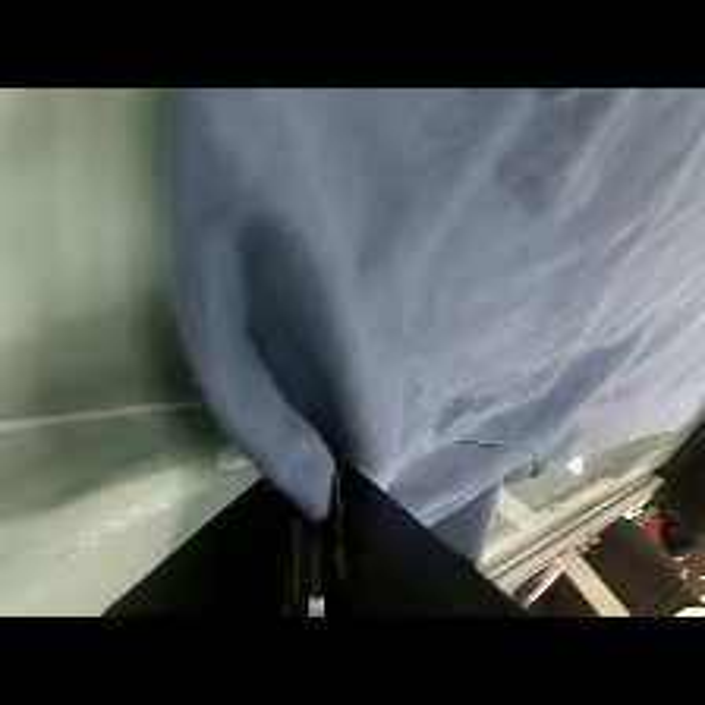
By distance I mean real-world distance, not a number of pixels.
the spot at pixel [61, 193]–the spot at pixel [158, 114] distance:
1.5 centimetres
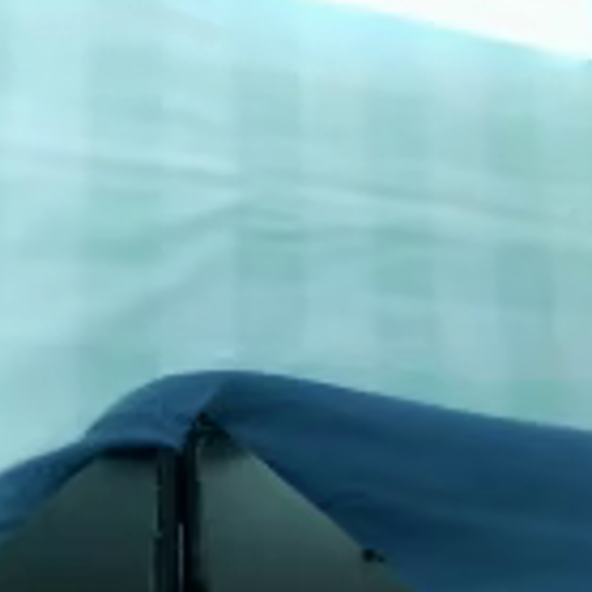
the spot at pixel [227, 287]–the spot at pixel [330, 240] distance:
6.4 centimetres
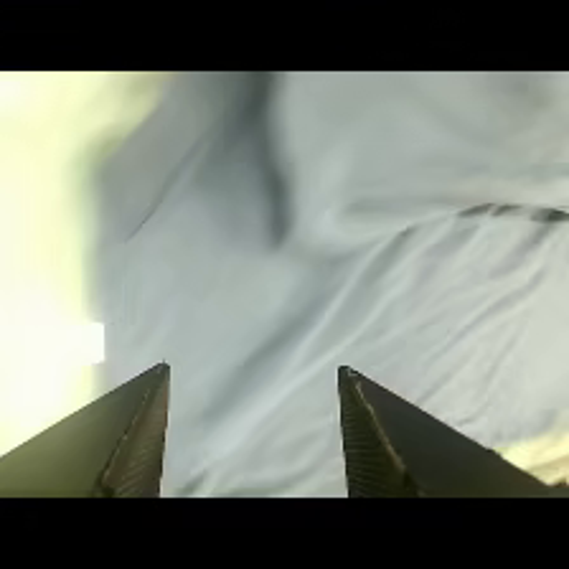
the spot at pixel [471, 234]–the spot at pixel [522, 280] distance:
9.4 centimetres
